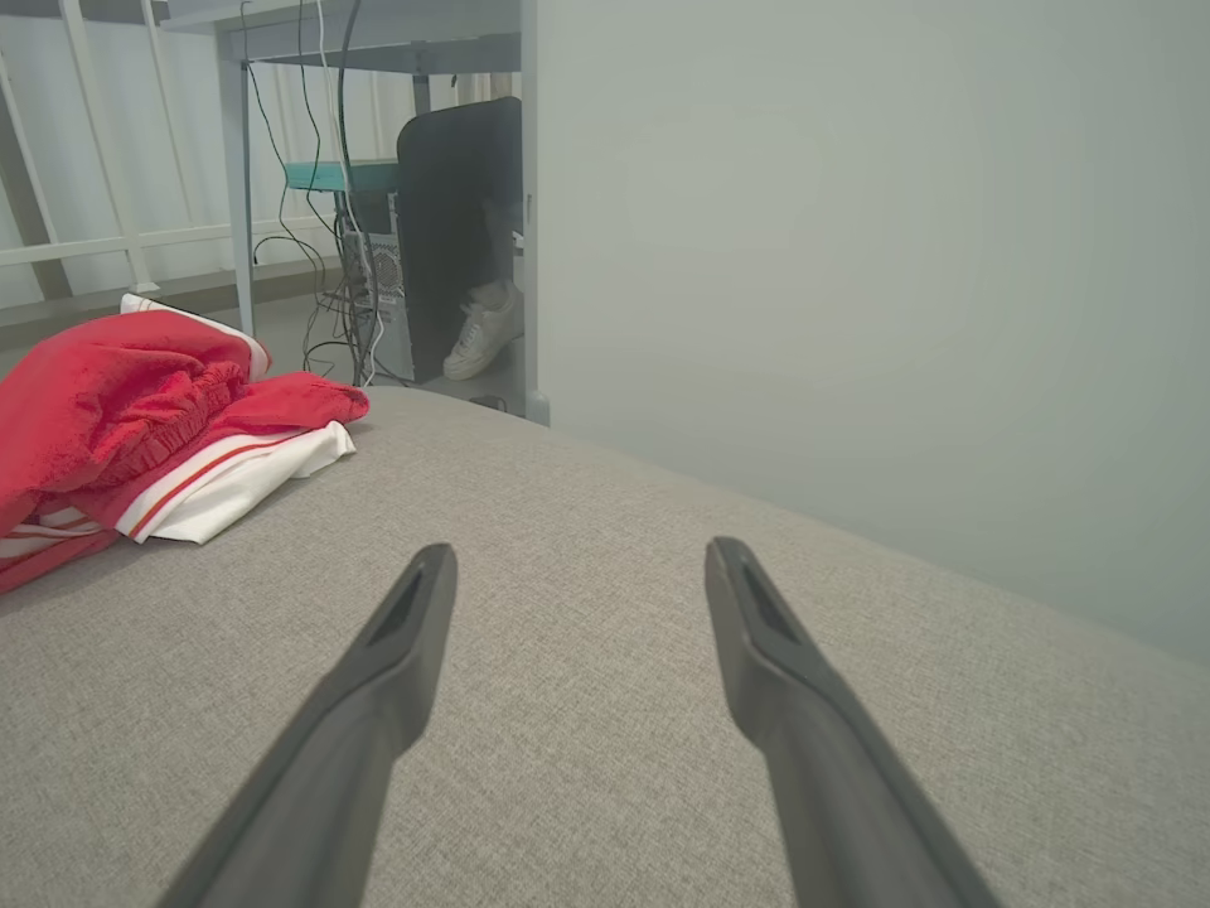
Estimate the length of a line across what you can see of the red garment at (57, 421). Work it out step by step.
Physical span ≈ 9.9 cm
Edges: (25, 358), (117, 537)
Apparent span = √((117 − 25)² + (537 − 358)²) = 201 px
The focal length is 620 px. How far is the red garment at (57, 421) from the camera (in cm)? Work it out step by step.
Depth = focal length × physical span / apparent span = 620 × 9.9 / 201 = 30.5 cm
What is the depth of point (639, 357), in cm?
75.7
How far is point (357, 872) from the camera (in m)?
0.065
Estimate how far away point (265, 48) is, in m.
1.020
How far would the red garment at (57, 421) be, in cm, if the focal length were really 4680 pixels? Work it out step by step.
Depth = focal length × physical span / apparent span = 4680 × 9.9 / 201 = 230.5 cm
